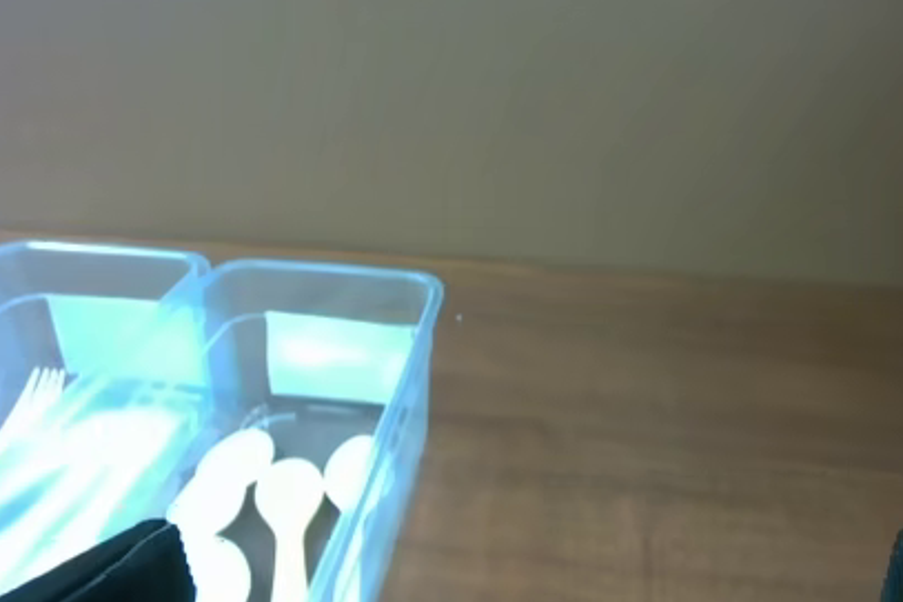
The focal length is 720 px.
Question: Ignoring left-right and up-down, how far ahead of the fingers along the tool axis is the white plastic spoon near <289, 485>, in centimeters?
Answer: Approx. 23.1 centimeters.

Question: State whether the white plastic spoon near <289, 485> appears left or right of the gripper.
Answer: Left.

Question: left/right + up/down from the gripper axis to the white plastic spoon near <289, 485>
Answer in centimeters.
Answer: Left 13.2 centimeters / down 17.6 centimeters.

